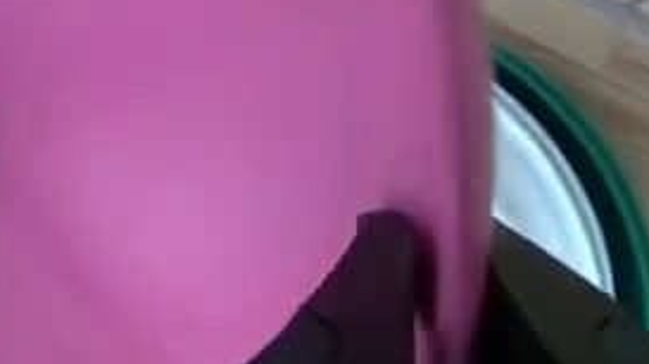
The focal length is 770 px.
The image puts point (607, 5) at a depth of 32.3 centimeters.
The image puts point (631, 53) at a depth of 32.2 centimeters.
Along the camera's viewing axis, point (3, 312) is 19.9 centimeters out.
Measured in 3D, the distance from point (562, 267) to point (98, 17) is 10.6 centimeters.
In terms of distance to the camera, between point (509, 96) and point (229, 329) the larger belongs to point (509, 96).
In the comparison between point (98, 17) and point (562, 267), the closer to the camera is point (562, 267).
